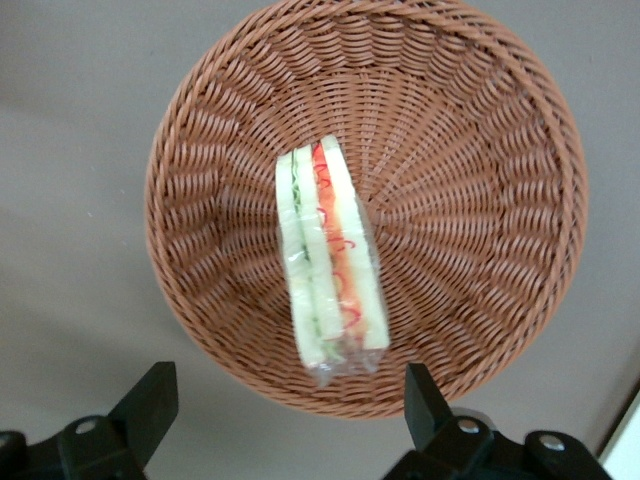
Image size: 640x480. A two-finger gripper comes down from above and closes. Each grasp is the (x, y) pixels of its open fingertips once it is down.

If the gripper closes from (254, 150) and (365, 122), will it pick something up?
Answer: No

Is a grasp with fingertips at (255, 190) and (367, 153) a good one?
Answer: No

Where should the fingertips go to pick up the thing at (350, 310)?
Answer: [[266, 291], [403, 261]]

